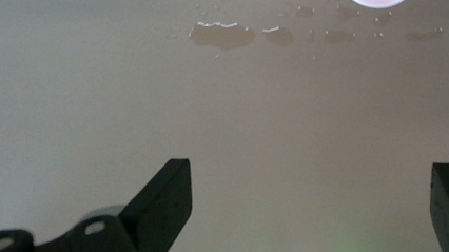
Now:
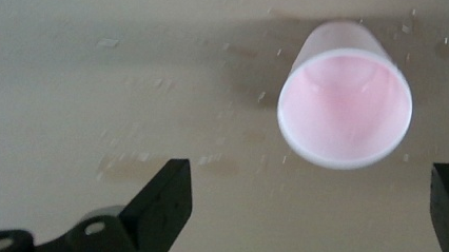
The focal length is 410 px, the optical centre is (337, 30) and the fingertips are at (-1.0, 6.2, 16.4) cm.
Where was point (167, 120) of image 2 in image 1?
out of view
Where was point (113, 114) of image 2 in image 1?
out of view
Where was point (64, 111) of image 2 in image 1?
out of view
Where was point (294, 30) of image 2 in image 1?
out of view
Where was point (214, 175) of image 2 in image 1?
[274, 45]
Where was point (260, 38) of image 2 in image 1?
out of view
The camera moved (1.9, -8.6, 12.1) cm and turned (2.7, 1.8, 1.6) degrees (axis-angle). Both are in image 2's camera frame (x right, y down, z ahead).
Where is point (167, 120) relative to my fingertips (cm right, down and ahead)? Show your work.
Same point in image 1: out of view, so can't triangulate
Depth ≈ 33.0 cm
Right of the camera = (x - centre x) × depth / focal length = (167 - 337) × 33.0 / 410 = -13.7 cm
Down from the camera = (y - centre y) × depth / focal length = (120 - 30) × 33.0 / 410 = 7.2 cm
Offset = (right, down, depth) - fingertips = (-13.7, 7.2, 33.0) - (-1.0, 6.2, 16.4) = (-12.7, 1.0, 16.6) cm
Between the fingers? no
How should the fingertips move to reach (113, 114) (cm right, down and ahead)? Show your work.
Same point in image 1: out of view, so can't triangulate
Depth ≈ 32.6 cm
Right of the camera ≈ -18.0 cm
Down from the camera ≈ 6.7 cm
Offset = (right, down, depth) - fingertips = (-18.0, 6.7, 32.6) - (-1.0, 6.2, 16.4) = (-17.0, 0.5, 16.2) cm
Between the fingers? no
